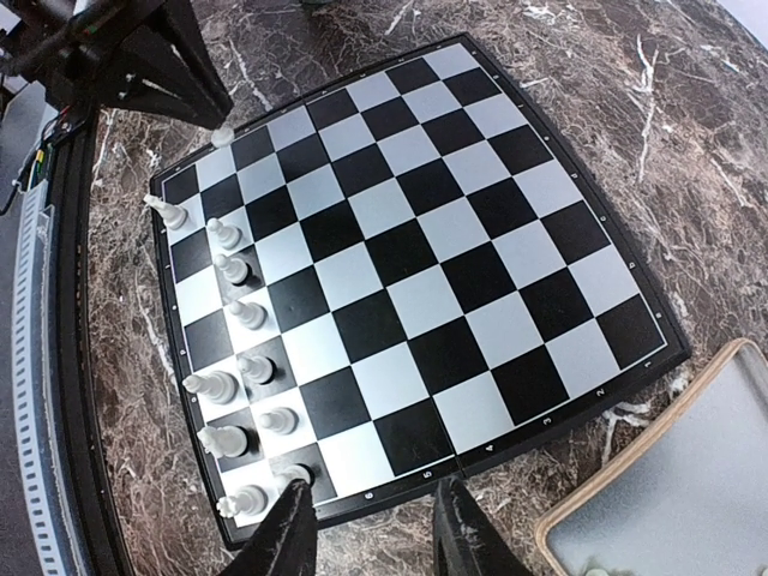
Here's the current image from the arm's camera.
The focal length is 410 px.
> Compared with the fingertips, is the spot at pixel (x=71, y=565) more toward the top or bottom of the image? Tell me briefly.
The spot at pixel (x=71, y=565) is closer to the bottom edge than the fingertips.
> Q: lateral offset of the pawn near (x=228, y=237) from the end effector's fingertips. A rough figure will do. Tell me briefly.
Close to 4 inches to the left.
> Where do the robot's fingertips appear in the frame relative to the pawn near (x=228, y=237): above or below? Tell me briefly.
The robot's fingertips appear below the pawn near (x=228, y=237) in the frame.
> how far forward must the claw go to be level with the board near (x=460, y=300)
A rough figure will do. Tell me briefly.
5 inches along the approach axis.
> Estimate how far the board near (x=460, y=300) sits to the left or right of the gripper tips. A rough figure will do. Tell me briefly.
Should be 2 inches to the right.
